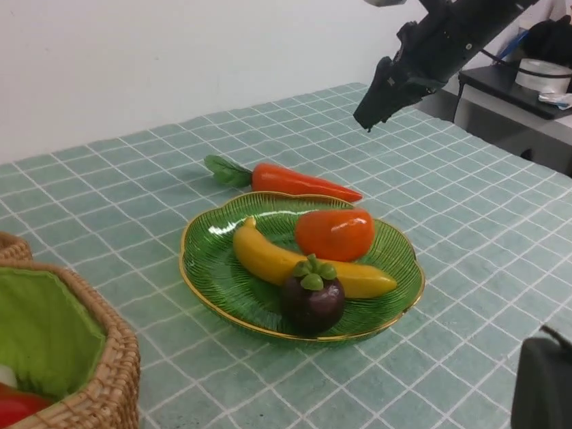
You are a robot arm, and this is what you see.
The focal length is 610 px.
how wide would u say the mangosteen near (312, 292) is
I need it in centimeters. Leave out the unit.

6.0

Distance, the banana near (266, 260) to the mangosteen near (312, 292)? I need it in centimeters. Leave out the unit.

8.1

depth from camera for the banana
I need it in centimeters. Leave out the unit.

60.5

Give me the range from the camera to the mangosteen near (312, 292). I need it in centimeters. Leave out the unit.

54.5

